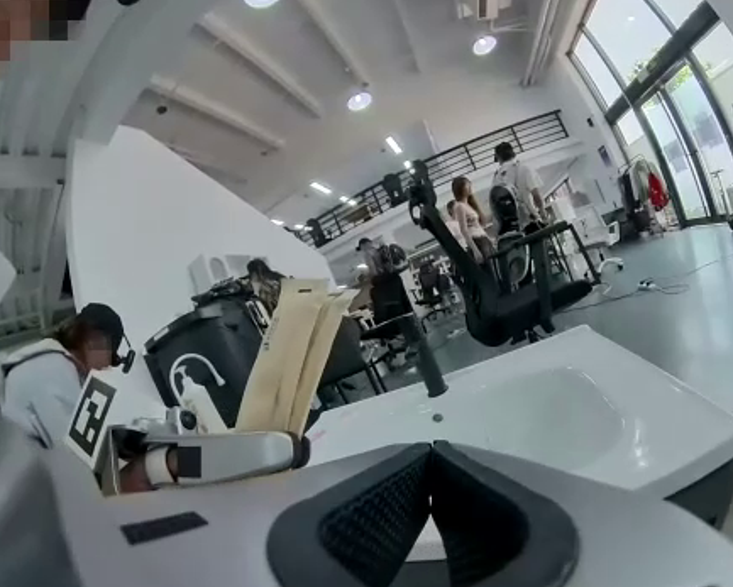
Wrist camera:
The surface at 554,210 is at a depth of 2012 mm.
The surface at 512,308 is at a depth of 935 mm.
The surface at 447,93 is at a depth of 4708 mm.
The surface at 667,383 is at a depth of 149 mm.
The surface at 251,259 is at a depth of 3146 mm.
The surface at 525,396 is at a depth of 321 mm.
